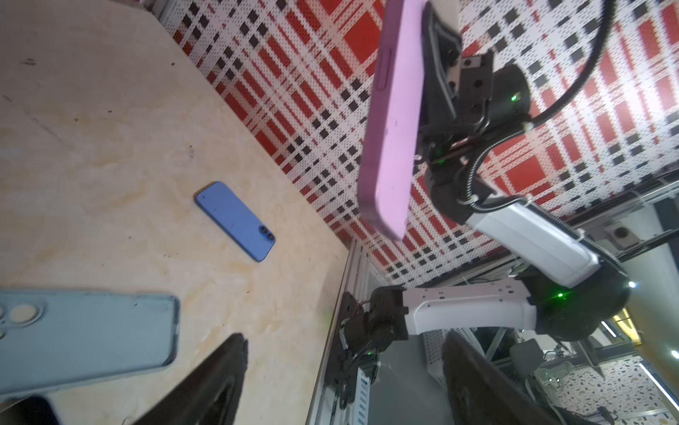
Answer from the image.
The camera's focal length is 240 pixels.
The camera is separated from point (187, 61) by 0.537 m.
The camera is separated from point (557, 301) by 0.333 m.
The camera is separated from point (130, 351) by 0.240 m.
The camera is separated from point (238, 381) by 0.088 m.
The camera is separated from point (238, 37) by 0.570 m.
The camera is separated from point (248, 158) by 0.536 m.
